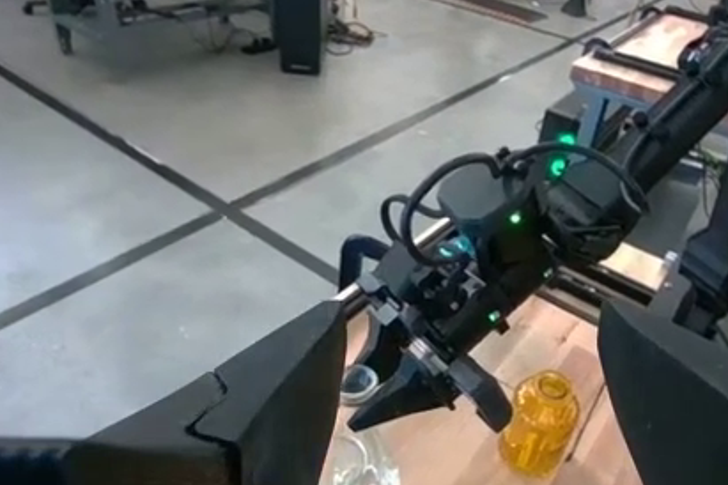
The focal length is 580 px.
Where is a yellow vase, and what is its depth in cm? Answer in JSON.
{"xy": [544, 402], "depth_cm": 50.2}
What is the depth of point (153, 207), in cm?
233.5
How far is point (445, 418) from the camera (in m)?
0.574
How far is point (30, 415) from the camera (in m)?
1.496
